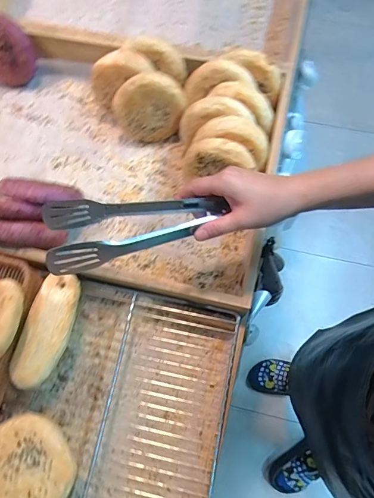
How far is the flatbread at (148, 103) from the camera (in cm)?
59.8
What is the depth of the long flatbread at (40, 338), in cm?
48.4
